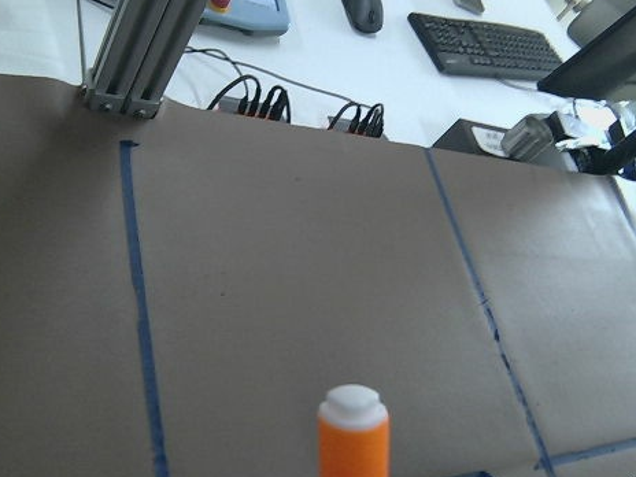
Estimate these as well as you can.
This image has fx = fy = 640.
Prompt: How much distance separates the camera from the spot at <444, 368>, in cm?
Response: 64.6 cm.

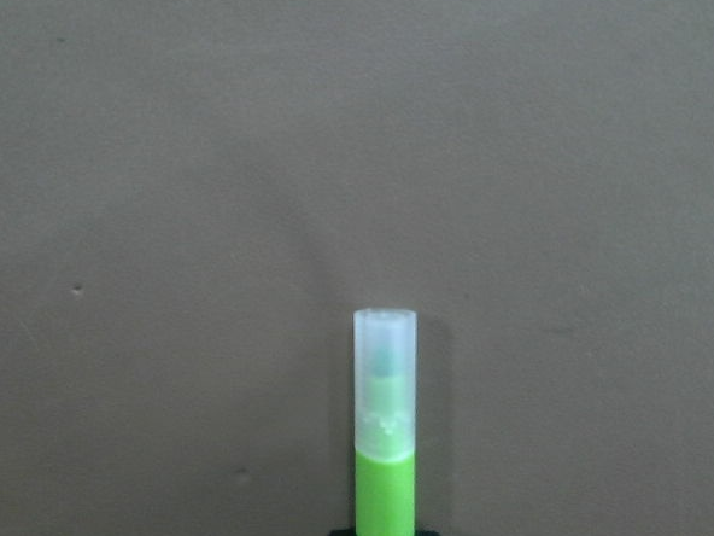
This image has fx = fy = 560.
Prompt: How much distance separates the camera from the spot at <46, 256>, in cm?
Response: 14.4 cm.

